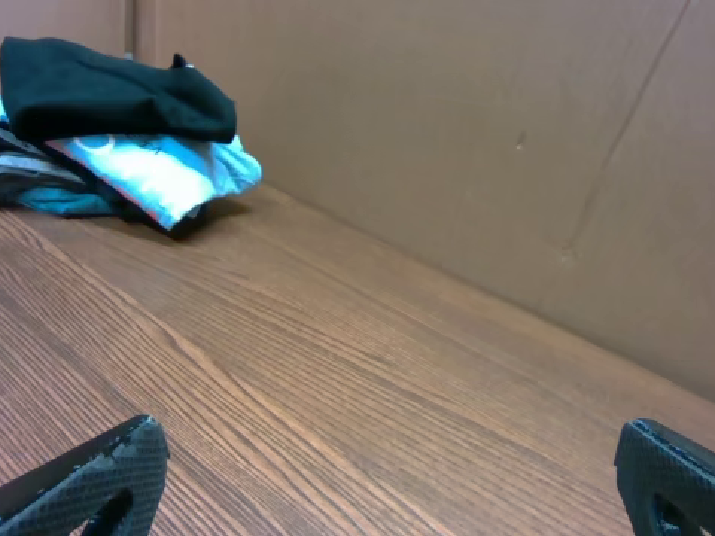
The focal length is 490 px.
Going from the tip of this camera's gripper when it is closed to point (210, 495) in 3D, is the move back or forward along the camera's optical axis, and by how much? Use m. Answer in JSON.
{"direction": "forward", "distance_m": 0.197}

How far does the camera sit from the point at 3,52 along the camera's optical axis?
526mm

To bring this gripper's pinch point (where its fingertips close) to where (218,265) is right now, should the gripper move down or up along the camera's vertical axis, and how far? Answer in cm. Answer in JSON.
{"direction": "up", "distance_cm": 3.7}

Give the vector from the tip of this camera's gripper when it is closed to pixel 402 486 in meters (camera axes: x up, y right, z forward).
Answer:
(-0.115, 0.025, 0.234)

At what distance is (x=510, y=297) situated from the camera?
0.636 m

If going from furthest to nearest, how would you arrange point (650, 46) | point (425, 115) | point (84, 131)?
1. point (425, 115)
2. point (84, 131)
3. point (650, 46)

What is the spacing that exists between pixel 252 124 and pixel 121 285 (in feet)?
1.424

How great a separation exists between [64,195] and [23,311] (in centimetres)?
19.9

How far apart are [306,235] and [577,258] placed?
0.357 metres

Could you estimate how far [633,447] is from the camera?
87 mm

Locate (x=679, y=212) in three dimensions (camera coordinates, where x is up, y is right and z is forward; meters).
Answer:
(0.060, 0.348, 0.495)

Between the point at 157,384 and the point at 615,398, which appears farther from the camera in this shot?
the point at 615,398

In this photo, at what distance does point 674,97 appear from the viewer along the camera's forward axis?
467 mm

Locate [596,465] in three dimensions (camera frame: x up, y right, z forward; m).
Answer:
(-0.164, 0.199, 0.387)

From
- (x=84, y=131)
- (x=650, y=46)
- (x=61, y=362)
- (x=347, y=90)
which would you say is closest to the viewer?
(x=61, y=362)

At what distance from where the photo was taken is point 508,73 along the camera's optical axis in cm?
55.1

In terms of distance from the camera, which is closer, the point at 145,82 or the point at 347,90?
the point at 145,82

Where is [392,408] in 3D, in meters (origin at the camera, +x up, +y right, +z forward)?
(-0.116, 0.030, 0.397)

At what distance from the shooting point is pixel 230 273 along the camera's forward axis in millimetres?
535

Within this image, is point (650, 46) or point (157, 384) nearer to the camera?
point (157, 384)

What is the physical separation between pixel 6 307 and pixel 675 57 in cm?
64.6

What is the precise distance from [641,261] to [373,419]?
0.371 metres

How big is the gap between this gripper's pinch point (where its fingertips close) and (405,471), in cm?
26.9

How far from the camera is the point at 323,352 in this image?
446 millimetres

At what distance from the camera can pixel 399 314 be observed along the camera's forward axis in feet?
1.770

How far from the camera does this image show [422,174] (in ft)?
2.151

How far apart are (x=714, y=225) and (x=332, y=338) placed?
1.362 feet
